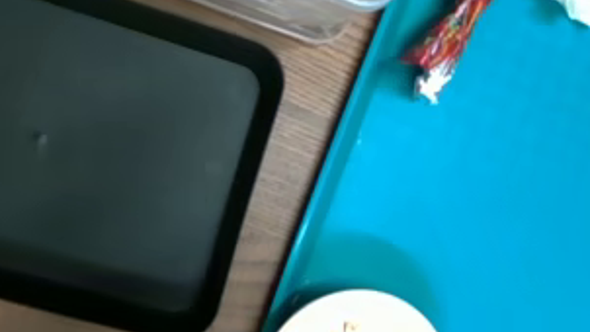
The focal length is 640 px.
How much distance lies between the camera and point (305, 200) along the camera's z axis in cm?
42.3

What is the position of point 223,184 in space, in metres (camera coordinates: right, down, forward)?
(-0.046, 0.012, 0.413)

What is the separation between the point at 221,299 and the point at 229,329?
0.067 ft

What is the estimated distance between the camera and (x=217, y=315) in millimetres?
412

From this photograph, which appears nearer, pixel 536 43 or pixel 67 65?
pixel 67 65

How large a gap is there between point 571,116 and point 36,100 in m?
0.366

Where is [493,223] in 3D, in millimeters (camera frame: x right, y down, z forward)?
(139, 41, 445)

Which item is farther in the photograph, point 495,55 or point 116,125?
point 495,55

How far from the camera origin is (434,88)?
42.9cm

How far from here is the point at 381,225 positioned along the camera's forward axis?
432mm

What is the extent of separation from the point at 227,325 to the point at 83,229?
0.110 m

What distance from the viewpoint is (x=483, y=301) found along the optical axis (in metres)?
0.443

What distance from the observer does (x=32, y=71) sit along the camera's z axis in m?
0.393

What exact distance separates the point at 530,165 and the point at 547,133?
27 millimetres

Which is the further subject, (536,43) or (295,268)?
(536,43)

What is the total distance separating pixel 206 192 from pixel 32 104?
0.120 m

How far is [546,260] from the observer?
45.2 centimetres

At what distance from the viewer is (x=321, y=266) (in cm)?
42.5

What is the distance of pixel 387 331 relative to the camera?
0.413 metres

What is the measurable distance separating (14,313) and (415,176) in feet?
0.892

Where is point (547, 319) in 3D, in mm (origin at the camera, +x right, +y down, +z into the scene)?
(181, 110, 452)
